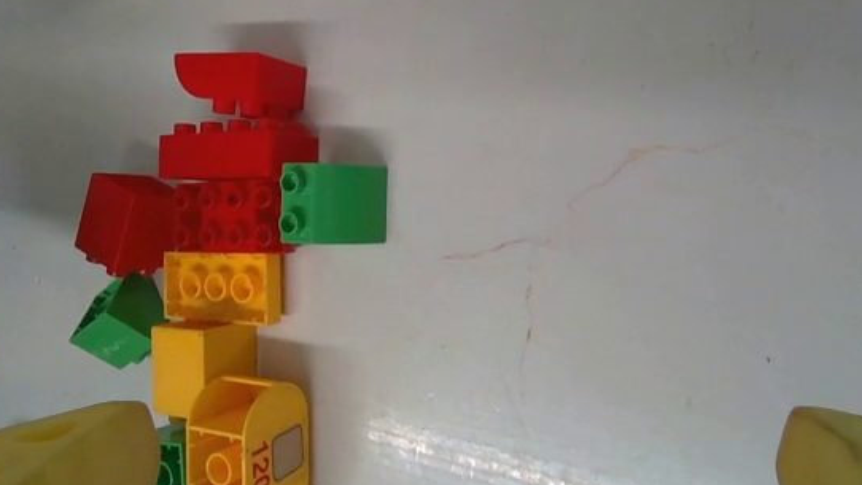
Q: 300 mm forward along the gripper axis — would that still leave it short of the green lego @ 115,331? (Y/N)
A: N
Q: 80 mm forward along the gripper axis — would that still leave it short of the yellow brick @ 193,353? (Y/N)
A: Y
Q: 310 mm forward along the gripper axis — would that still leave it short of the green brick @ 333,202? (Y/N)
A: N
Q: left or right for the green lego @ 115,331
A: left
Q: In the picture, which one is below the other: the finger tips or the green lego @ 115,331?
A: the finger tips
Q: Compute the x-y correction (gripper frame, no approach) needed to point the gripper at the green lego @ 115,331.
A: left by 166 mm; down by 110 mm
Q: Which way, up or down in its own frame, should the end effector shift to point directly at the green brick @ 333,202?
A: down
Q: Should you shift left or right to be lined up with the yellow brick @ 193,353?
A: left
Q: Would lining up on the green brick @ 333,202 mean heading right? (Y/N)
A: N
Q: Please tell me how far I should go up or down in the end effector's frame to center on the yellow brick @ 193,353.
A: down by 100 mm
